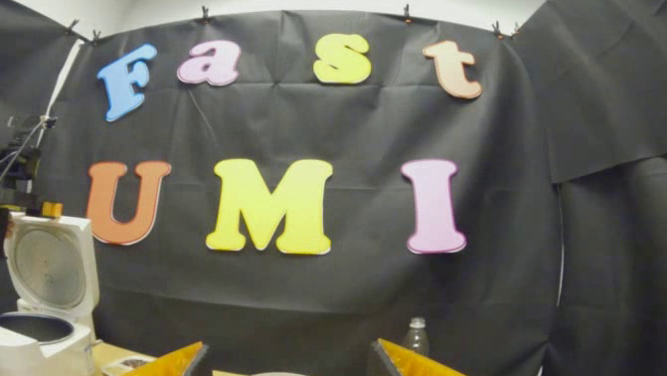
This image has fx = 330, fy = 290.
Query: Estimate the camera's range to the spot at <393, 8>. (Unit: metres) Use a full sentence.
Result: Looking through the camera, the spot at <393, 8> is about 1.187 m away.
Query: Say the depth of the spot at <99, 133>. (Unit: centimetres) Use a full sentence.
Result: The spot at <99, 133> has a depth from the camera of 85.4 cm.
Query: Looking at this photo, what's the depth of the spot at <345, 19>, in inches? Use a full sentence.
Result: The spot at <345, 19> sits 44.4 in from the camera.
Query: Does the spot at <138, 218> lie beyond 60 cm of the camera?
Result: yep
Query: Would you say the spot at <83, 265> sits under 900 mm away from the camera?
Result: yep
